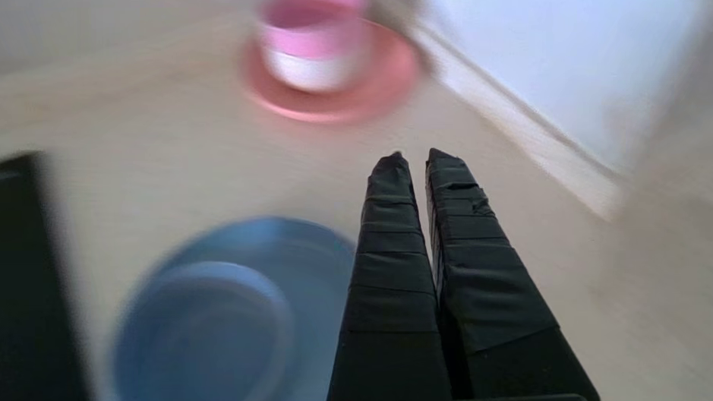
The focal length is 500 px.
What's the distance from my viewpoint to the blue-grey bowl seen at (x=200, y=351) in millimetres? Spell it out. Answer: Three hundred sixty-five millimetres.
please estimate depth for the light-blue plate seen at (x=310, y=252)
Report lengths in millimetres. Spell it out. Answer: Four hundred twenty-two millimetres.
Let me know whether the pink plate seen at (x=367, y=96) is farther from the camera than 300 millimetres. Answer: Yep.
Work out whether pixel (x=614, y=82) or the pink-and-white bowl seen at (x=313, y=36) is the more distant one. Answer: The pink-and-white bowl seen at (x=313, y=36).
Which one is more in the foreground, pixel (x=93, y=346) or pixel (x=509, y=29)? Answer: Pixel (x=93, y=346).
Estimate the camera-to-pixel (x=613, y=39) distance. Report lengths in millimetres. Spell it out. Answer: Three hundred eighty-two millimetres.
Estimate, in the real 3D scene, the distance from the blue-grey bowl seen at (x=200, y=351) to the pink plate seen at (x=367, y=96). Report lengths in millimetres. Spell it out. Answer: Three hundred twenty-two millimetres.
